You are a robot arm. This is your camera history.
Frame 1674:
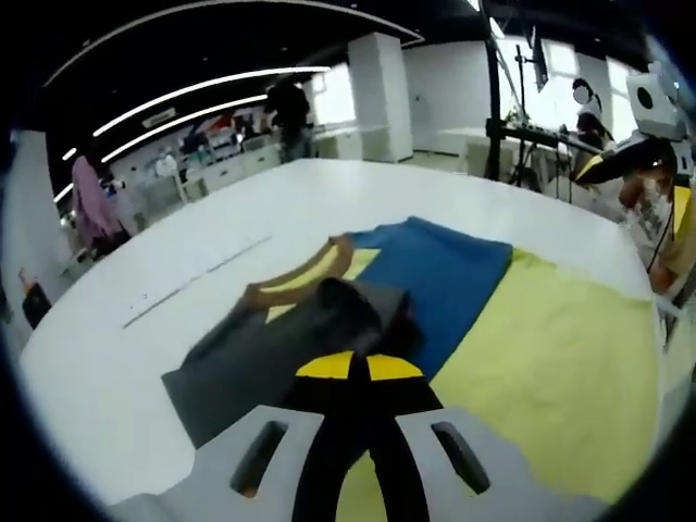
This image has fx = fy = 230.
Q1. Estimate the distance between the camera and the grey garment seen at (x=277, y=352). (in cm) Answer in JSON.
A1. {"result_cm": 16}

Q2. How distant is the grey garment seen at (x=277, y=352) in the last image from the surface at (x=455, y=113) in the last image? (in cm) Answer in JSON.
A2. {"result_cm": 482}

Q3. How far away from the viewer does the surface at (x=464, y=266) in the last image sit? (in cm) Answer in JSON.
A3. {"result_cm": 22}

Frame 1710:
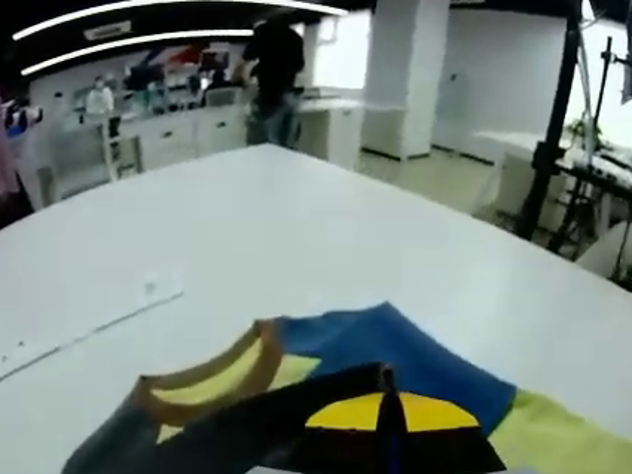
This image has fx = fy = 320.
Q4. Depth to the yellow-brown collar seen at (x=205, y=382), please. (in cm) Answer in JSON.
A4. {"result_cm": 22}

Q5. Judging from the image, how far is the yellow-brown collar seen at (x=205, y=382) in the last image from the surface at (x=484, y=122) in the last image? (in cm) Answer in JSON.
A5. {"result_cm": 477}

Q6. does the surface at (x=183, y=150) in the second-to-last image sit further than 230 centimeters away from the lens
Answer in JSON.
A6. {"result": true}

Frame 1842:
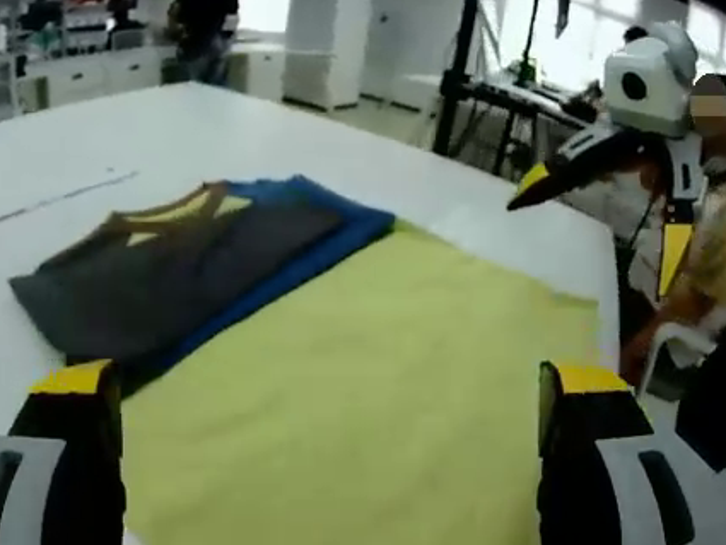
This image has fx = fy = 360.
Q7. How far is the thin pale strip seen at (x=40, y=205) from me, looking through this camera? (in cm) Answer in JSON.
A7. {"result_cm": 29}

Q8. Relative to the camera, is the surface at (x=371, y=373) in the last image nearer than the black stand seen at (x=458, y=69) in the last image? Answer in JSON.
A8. {"result": true}

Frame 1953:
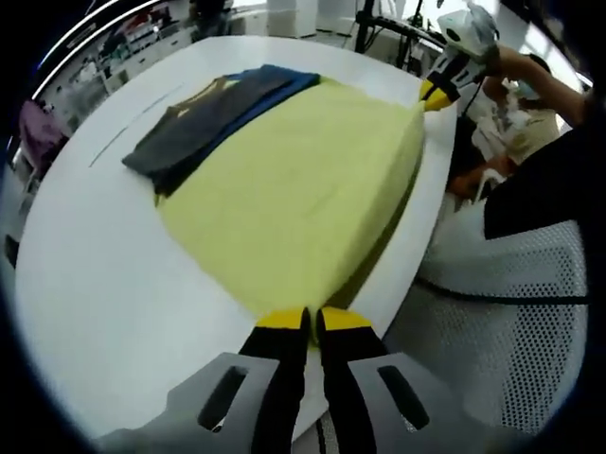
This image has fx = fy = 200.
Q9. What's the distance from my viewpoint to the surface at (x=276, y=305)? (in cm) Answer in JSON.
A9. {"result_cm": 15}

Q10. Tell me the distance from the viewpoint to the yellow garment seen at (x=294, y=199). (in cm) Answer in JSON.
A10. {"result_cm": 20}

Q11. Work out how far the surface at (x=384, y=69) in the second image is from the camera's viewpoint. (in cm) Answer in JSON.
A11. {"result_cm": 378}

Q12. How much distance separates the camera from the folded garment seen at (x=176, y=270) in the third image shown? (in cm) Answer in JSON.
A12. {"result_cm": 26}

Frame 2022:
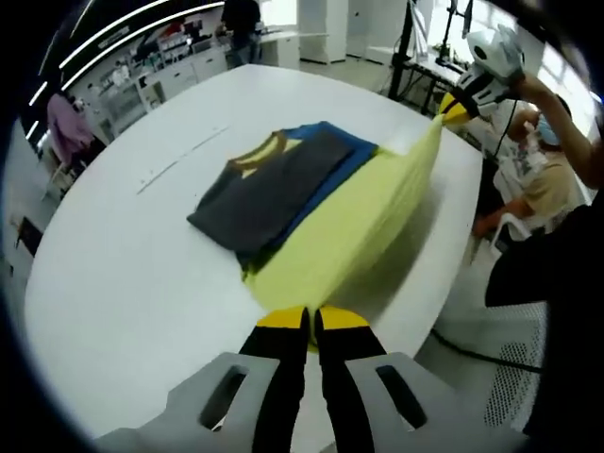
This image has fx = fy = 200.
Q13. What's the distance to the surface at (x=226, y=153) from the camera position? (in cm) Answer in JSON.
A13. {"result_cm": 38}

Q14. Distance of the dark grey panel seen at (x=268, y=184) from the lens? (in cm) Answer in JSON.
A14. {"result_cm": 32}

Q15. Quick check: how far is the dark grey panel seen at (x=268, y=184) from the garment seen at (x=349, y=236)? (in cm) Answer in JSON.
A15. {"result_cm": 15}

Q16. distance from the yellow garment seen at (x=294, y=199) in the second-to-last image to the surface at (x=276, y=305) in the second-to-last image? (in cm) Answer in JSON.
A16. {"result_cm": 10}

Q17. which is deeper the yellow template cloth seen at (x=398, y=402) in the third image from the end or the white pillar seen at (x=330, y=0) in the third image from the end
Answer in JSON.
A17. {"result": "white pillar"}

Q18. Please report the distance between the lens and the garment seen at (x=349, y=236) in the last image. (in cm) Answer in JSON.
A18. {"result_cm": 27}

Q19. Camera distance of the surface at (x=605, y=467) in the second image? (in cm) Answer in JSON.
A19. {"result_cm": 11}

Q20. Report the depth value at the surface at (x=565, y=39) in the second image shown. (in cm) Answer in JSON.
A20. {"result_cm": 37}

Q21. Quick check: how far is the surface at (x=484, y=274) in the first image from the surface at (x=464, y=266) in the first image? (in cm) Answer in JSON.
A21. {"result_cm": 2}

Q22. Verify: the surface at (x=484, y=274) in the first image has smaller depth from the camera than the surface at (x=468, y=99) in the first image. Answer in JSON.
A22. {"result": true}

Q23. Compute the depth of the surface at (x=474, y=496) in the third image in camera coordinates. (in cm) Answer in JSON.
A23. {"result_cm": 17}

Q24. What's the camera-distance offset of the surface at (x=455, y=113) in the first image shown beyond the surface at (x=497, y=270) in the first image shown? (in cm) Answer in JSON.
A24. {"result_cm": 335}

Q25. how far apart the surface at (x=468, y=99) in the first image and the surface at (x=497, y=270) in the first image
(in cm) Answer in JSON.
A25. {"result_cm": 464}

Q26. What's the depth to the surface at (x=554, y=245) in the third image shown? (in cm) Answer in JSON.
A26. {"result_cm": 42}

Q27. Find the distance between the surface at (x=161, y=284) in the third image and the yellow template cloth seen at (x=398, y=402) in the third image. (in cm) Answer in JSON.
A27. {"result_cm": 19}

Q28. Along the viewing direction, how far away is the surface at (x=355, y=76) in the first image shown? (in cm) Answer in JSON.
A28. {"result_cm": 340}

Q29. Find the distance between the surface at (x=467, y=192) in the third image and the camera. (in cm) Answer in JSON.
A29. {"result_cm": 51}

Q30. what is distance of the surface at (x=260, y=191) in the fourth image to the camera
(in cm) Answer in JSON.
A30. {"result_cm": 20}

